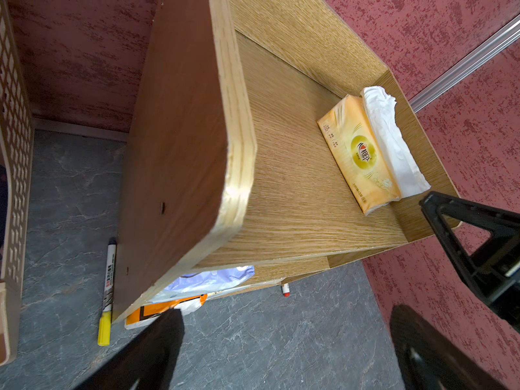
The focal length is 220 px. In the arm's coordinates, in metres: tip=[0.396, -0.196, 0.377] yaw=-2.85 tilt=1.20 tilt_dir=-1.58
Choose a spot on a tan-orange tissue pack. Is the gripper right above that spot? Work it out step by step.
Tan-orange tissue pack: pixel (345, 123)
Spot straight below the gripper: (139, 350)
Offset right in the picture: about 0.089 m
Offset up in the picture: about 0.200 m
Picture right, in the arm's axes = (cos(yaw), sin(yaw)) = (cos(-2.85), sin(-2.85)) = (-0.958, -0.287)
Picture up, in the arm's axes = (-sin(yaw), cos(yaw)) = (0.287, -0.958)
Move = offset right * picture right + offset up * picture up = 0.089 * (-0.958, -0.287) + 0.200 * (0.287, -0.958) = (-0.028, -0.217) m
Target = tip + move = (0.396, -0.196) + (-0.028, -0.217) = (0.368, -0.413) m
Distance to move = sqrt((-0.028)^2 + (-0.217)^2) = 0.219 m
Lined up (within 0.02 m)? 0.219 >= 0.02, so no
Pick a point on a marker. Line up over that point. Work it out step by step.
Marker: pixel (106, 313)
Spot straight below the gripper: (139, 350)
Offset right in the picture: about -0.058 m
Offset up in the picture: about 0.041 m
Picture right, in the arm's axes = (cos(yaw), sin(yaw)) = (cos(-2.85), sin(-2.85)) = (-0.958, -0.287)
Picture up, in the arm's axes = (-sin(yaw), cos(yaw)) = (0.287, -0.958)
Move = offset right * picture right + offset up * picture up = -0.058 * (-0.958, -0.287) + 0.041 * (0.287, -0.958) = (0.067, -0.023) m
Target = tip + move = (0.396, -0.196) + (0.067, -0.023) = (0.463, -0.219) m
Distance to move = sqrt(0.067^2 + (-0.023)^2) = 0.071 m
Lined up to begin with (within 0.02 m)? 0.071 >= 0.02, so no
